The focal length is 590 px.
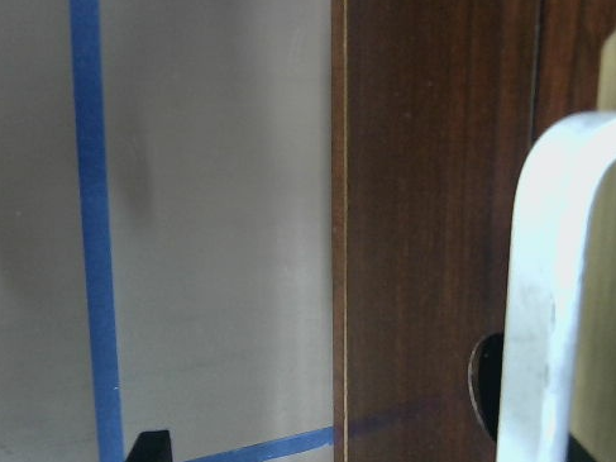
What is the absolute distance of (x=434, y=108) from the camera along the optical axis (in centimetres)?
20.0

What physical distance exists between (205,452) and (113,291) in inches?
3.47

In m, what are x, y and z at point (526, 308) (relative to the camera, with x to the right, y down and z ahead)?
(0.044, 0.015, 0.117)

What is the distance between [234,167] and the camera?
24.8cm

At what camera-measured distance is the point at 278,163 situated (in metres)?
0.256

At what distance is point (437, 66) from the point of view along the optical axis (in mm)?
196

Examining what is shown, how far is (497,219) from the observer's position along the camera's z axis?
18.2cm

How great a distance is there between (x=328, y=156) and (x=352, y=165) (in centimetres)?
2.0

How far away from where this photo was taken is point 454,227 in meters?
0.198

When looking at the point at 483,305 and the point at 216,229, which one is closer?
the point at 483,305

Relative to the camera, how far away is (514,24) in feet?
0.542

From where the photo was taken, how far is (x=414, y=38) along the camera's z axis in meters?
0.205

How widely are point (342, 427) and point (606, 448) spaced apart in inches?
6.36

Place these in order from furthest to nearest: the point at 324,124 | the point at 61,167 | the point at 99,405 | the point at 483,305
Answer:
1. the point at 324,124
2. the point at 99,405
3. the point at 61,167
4. the point at 483,305

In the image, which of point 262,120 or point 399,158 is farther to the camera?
point 262,120

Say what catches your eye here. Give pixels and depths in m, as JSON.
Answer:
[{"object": "white handle", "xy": [536, 304], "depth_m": 0.115}, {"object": "drawer", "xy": [573, 39], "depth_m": 0.148}]

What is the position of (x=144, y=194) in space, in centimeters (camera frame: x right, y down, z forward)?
(-6.5, -1.5, 23.4)

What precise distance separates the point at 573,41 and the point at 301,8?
0.428ft
